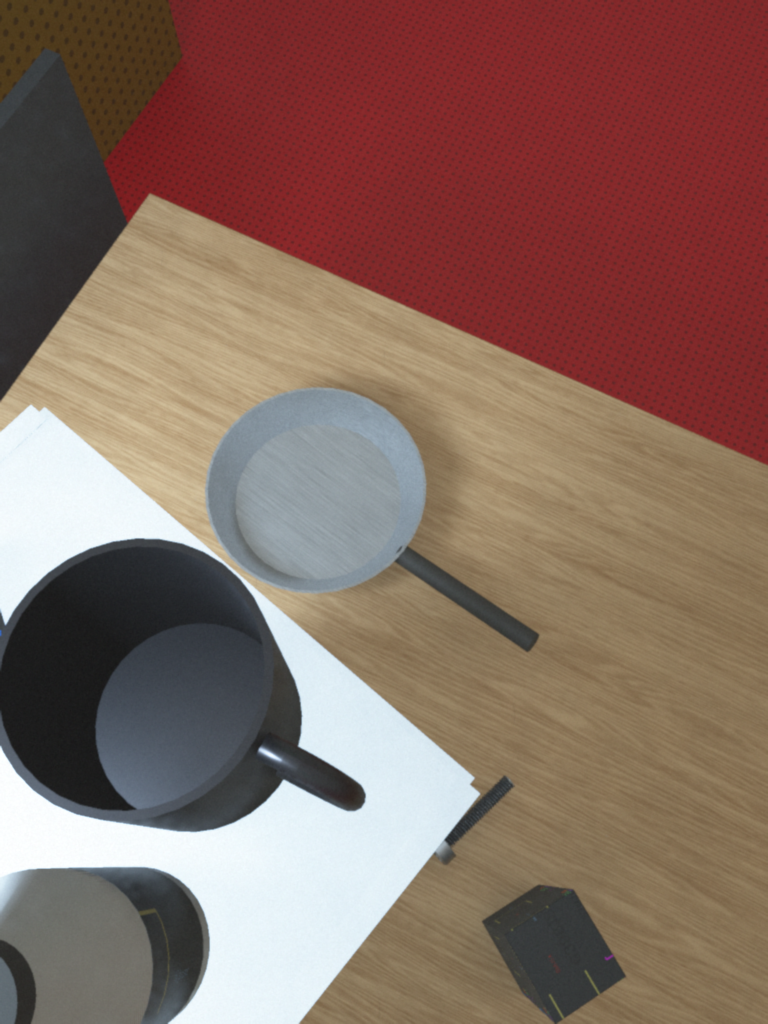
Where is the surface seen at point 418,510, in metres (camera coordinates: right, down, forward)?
(0.037, -0.002, 1.042)

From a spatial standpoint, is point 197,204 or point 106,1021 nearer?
point 106,1021

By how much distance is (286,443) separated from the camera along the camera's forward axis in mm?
1110

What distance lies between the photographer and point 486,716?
100.8 centimetres

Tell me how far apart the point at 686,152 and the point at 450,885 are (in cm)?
170.1

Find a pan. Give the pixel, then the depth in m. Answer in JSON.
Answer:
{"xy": [328, 499], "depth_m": 1.086}

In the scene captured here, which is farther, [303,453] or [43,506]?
[303,453]

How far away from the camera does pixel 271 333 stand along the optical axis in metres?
1.16

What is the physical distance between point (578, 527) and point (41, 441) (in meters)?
0.73

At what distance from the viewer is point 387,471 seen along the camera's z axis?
3.603 feet

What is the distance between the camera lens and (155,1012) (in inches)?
11.80

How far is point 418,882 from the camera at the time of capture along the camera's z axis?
3.127 ft

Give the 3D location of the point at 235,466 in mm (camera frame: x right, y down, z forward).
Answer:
(-167, -51, 1087)

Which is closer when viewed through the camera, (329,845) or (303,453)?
(329,845)

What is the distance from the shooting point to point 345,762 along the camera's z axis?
1.333 ft

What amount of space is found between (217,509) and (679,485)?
519 millimetres

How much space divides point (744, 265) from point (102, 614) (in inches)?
74.68

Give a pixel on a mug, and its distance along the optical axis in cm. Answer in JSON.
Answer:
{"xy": [153, 693], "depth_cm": 41.2}

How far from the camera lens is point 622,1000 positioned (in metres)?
0.92
